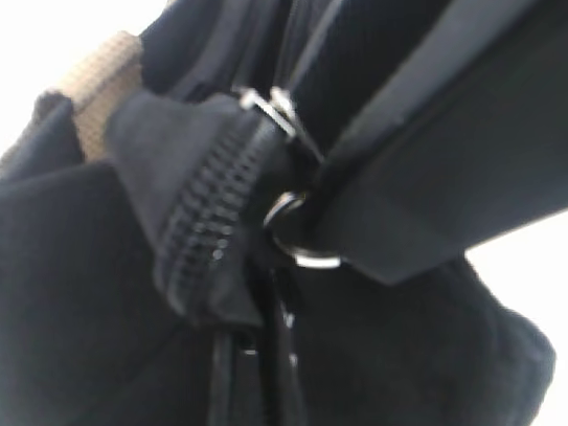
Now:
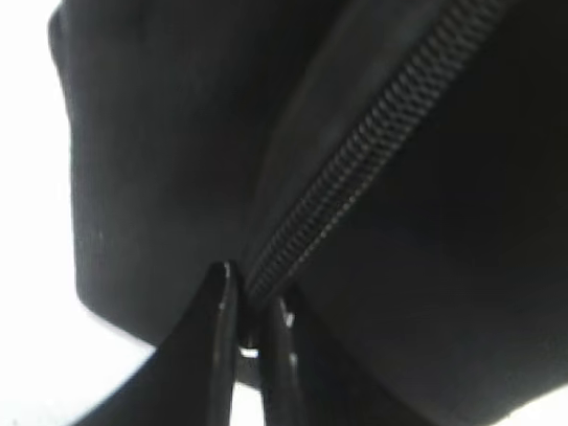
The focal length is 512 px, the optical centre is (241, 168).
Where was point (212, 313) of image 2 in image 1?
on the gripper
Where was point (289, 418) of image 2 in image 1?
on the gripper
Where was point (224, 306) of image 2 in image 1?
on the gripper
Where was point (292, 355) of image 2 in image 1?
on the gripper
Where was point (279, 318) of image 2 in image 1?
on the gripper
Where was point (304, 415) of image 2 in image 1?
on the gripper
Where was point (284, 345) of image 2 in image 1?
on the gripper
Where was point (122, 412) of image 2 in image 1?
on the gripper
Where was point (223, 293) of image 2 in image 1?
on the gripper
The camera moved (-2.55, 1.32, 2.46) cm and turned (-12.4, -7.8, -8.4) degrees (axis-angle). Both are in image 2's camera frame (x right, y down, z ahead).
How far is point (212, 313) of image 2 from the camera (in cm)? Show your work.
In image 1: it moves with the camera, so can't triangulate
Depth ≈ 9.3 cm
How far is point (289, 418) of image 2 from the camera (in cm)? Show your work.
In image 1: it moves with the camera, so can't triangulate
Depth ≈ 6.5 cm
